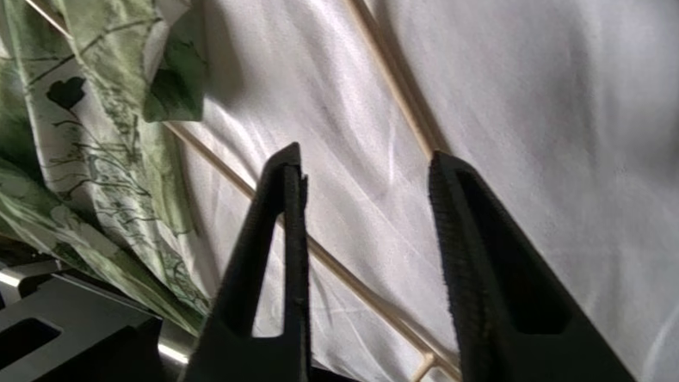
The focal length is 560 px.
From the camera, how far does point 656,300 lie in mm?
139

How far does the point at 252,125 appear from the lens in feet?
0.620

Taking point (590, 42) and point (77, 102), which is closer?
point (590, 42)

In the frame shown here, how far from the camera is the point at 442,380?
0.214m

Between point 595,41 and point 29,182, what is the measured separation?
30.3 centimetres

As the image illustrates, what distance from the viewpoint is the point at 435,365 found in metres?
0.207

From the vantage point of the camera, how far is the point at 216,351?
78 mm

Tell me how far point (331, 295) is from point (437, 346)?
0.046 m

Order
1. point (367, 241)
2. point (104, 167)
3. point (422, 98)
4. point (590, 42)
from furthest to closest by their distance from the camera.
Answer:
1. point (104, 167)
2. point (367, 241)
3. point (422, 98)
4. point (590, 42)

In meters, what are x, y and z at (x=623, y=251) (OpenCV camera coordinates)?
(0.069, 0.015, 0.135)

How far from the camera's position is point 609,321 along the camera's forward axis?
0.149 meters

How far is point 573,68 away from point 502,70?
0.050 ft

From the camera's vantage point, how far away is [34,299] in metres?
0.555

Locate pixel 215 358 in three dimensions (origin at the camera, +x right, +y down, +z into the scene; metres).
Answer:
(-0.018, 0.024, 0.077)

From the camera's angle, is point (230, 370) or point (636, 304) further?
point (636, 304)

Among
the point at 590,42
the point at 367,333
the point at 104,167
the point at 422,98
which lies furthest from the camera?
the point at 104,167

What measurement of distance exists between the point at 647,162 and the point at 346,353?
0.163m

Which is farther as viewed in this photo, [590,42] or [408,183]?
[408,183]

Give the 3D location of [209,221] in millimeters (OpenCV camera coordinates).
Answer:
(-59, 14, 248)

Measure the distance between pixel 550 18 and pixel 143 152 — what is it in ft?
0.595

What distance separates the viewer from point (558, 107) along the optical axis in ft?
0.399

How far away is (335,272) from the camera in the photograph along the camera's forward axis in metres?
0.208

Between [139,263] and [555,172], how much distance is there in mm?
272
